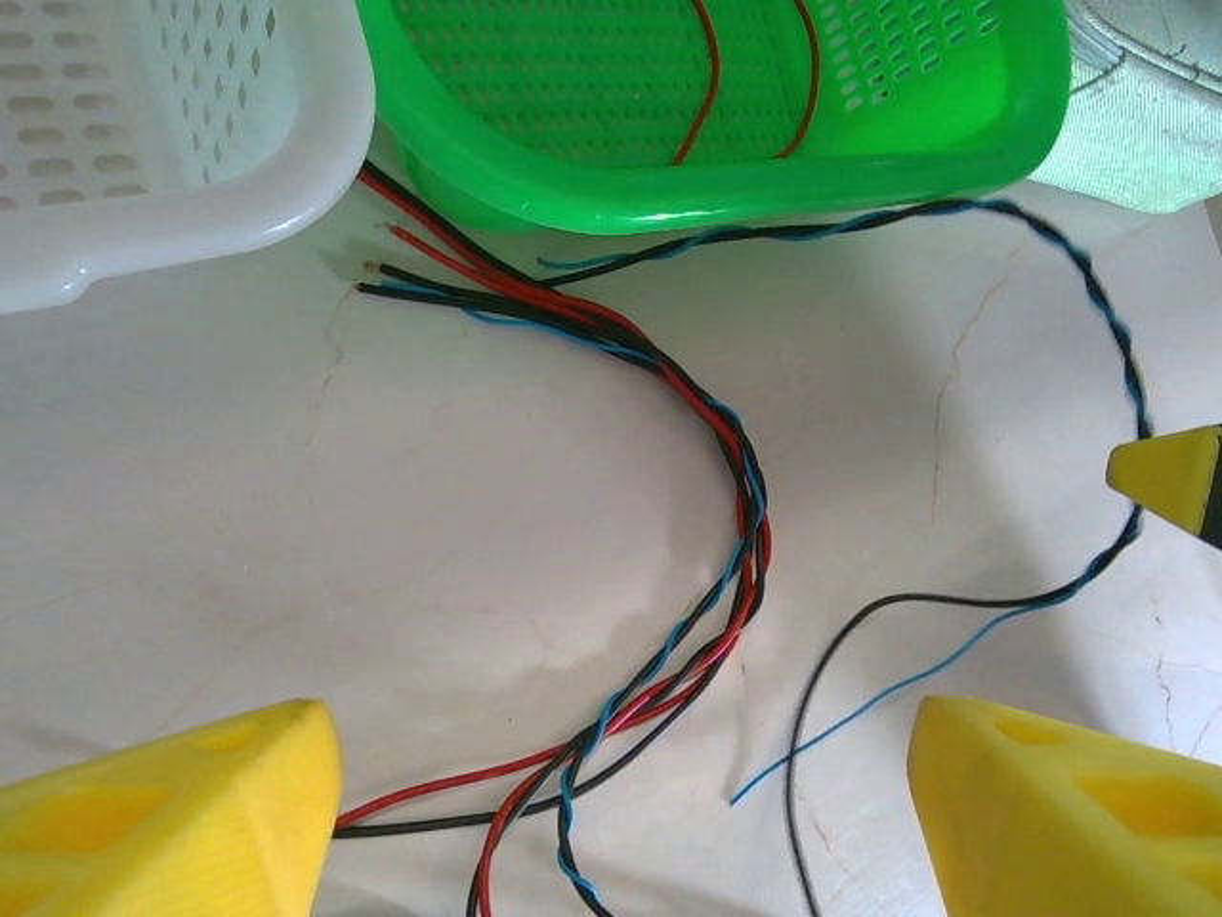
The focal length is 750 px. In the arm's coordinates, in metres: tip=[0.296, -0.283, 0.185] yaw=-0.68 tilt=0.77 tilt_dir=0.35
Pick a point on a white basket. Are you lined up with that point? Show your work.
White basket: at (176, 132)
Spot straight below the gripper: (394, 656)
Offset right in the picture ≈ -0.073 m
Offset up in the picture ≈ 0.154 m
Picture right, in the arm's axes = (cos(yaw), sin(yaw)) = (cos(-0.68), sin(-0.68)) = (0.778, -0.629)
Picture up, in the arm's axes = (-sin(yaw), cos(yaw)) = (0.629, 0.778)
Move = offset right × picture right + offset up × picture up = -0.073 × (0.778, -0.629) + 0.154 × (0.629, 0.778) = (0.040, 0.166) m
New position = tip + move = (0.296, -0.283) + (0.040, 0.166) = (0.336, -0.117) m
Distance to move = √(0.040² + 0.166²) = 0.171 m
Lined up (within 0.02 m)? 0.171 ≥ 0.02, so no
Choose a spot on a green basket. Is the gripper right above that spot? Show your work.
Green basket: at (545, 113)
Spot straight below the gripper: (394, 656)
Offset right in the picture ≈ 0.045 m
Offset up in the picture ≈ 0.200 m
Picture right, in the arm's axes = (cos(yaw), sin(yaw)) = (cos(-0.68), sin(-0.68)) = (0.778, -0.629)
Picture up, in the arm's axes = (-sin(yaw), cos(yaw)) = (0.629, 0.778)
Move = offset right × picture right + offset up × picture up = 0.045 × (0.778, -0.629) + 0.200 × (0.629, 0.778) = (0.161, 0.127) m
New position = tip + move = (0.296, -0.283) + (0.161, 0.127) = (0.457, -0.156) m
Distance to move = √(0.161² + 0.127²) = 0.205 m
Lined up (within 0.02 m)? 0.205 ≥ 0.02, so no
